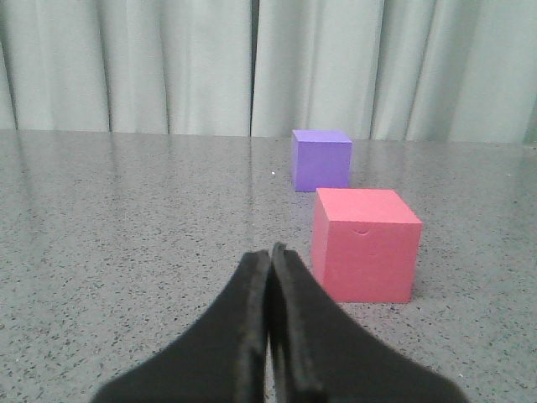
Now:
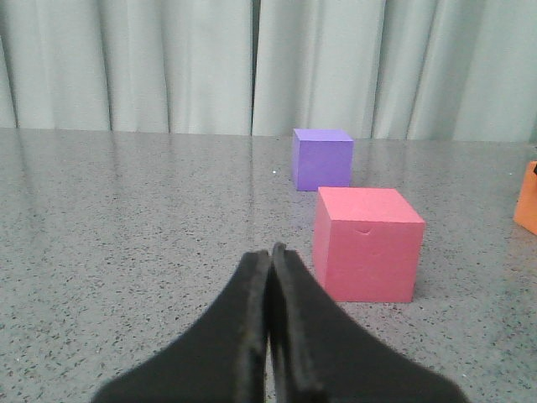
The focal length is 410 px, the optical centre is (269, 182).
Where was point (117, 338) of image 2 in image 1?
[116, 339]
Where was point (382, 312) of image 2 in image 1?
[379, 313]
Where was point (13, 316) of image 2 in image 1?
[13, 317]
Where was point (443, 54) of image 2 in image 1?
[441, 55]
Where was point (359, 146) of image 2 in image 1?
[358, 147]
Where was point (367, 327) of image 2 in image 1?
[365, 327]
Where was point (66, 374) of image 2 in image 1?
[66, 375]
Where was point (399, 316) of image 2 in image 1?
[397, 316]
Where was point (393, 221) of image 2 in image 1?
[390, 222]
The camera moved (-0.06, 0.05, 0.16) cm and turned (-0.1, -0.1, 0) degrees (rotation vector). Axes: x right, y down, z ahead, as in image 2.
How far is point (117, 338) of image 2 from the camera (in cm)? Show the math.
Match in image 1: (116, 339)
Lens distortion: small
With the camera's turn undone = (116, 339) rotated by (0.1, 0.1, 0) degrees = (117, 338)
Parallax in x = 117 - 117 = 0 px, too small to triangulate
Depth ≈ 23.6 cm
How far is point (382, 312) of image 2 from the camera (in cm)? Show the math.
Match in image 1: (379, 313)
Lens distortion: small
With the camera's turn undone = (379, 313) rotated by (0.1, 0.1, 0) degrees = (380, 312)
Parallax in x = 380 - 382 = -2 px, too small to triangulate
Depth ≈ 26.7 cm
